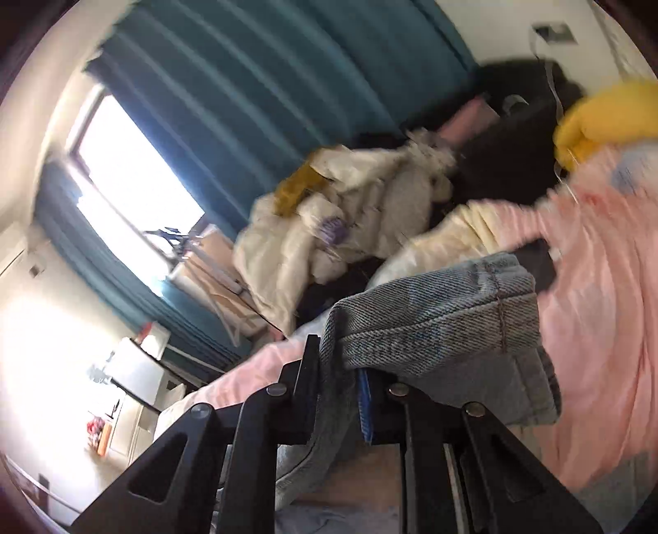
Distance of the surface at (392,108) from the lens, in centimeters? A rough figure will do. 102 cm.
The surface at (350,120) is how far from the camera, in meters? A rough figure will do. 1.06 m.
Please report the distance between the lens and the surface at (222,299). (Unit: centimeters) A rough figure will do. 149 cm.
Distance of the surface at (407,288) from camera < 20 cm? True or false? True.
